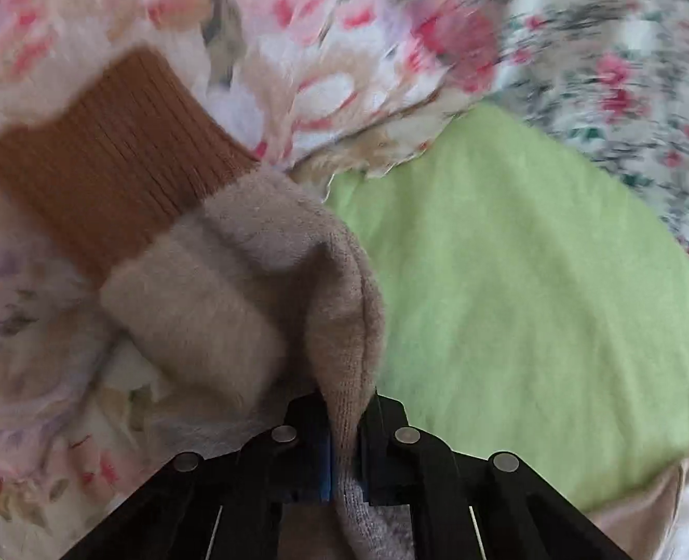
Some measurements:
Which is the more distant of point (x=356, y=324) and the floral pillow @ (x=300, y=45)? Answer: the floral pillow @ (x=300, y=45)
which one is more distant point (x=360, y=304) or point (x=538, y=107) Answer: point (x=538, y=107)
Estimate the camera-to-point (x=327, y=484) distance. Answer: around 2.6 inches
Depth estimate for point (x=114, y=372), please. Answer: around 4.3 inches
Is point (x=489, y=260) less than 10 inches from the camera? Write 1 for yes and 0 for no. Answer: 1
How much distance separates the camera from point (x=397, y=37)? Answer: around 5.6 inches
